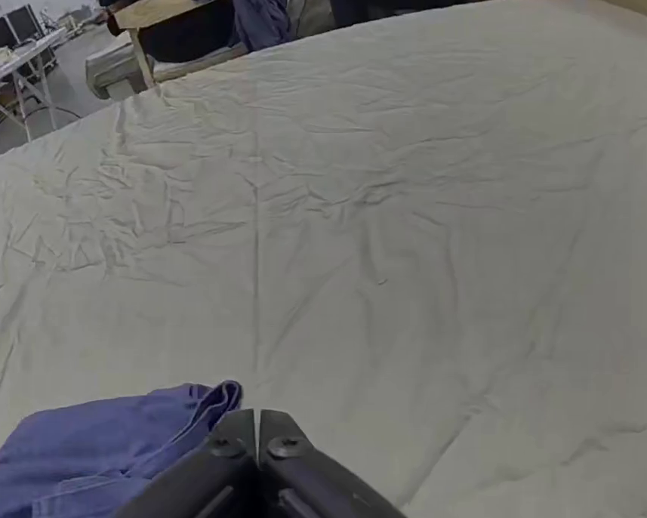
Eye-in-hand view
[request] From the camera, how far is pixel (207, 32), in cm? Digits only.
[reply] 127.2
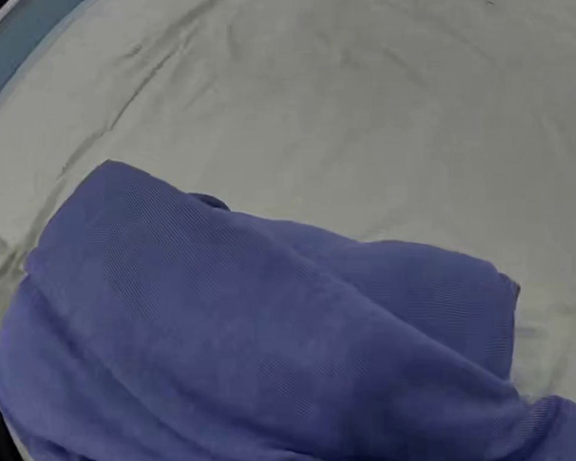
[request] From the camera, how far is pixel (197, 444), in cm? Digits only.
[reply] 8.3
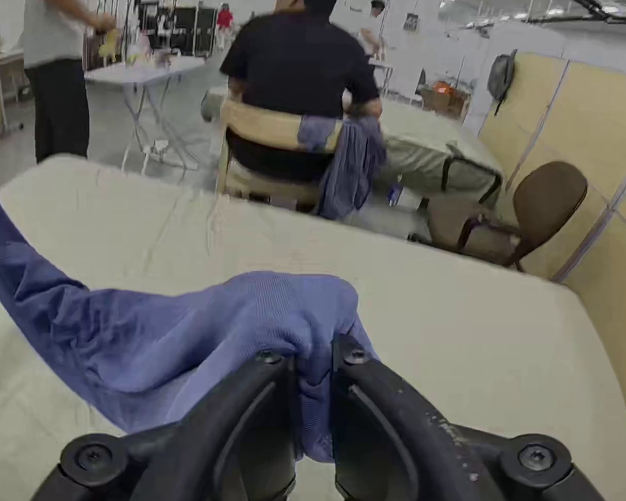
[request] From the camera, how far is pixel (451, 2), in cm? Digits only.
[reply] 447.0
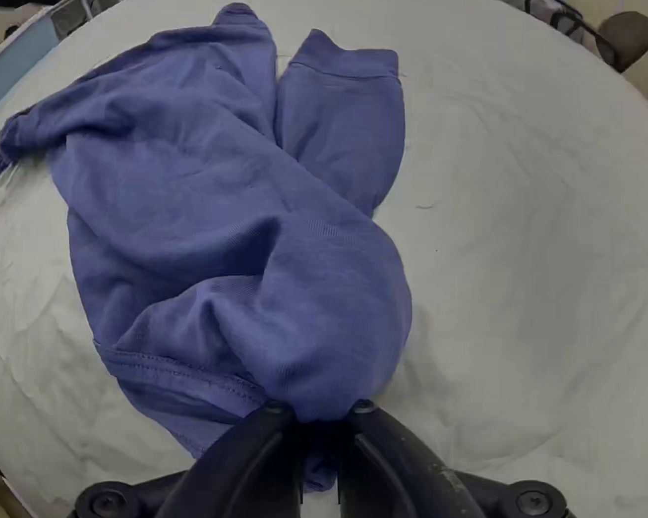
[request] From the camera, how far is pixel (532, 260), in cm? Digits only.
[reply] 12.8
